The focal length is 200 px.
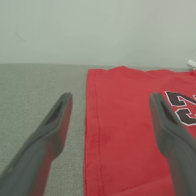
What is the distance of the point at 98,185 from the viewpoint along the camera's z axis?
214mm

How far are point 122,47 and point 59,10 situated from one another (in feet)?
0.71

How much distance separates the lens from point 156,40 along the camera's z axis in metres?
0.60

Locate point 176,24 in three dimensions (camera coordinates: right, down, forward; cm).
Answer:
(24.3, -22.7, 57.4)

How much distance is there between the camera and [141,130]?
269 millimetres

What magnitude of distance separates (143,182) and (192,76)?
0.979 feet

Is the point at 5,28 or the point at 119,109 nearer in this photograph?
the point at 119,109

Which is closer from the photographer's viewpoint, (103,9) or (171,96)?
(171,96)

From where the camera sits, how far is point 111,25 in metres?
0.57

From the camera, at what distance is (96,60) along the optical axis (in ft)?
2.07

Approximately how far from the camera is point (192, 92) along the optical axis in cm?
35.5

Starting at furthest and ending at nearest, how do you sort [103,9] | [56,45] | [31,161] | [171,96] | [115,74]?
1. [56,45]
2. [103,9]
3. [115,74]
4. [171,96]
5. [31,161]

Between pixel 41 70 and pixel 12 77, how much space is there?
6.1 centimetres

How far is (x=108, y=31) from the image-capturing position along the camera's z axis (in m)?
0.58

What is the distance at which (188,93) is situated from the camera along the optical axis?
1.153 ft

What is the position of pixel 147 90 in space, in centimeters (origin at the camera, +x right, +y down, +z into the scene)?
(8.9, -1.4, 35.0)

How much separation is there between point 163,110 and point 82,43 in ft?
1.79

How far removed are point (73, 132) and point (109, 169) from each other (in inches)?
2.84

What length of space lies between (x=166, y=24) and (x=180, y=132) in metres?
0.58

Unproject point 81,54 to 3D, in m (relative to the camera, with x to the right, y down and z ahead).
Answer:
(-0.053, -0.140, 0.621)

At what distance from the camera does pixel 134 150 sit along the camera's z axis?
0.24m

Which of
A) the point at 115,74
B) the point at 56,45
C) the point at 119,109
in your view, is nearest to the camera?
the point at 119,109

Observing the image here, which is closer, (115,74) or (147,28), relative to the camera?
(115,74)
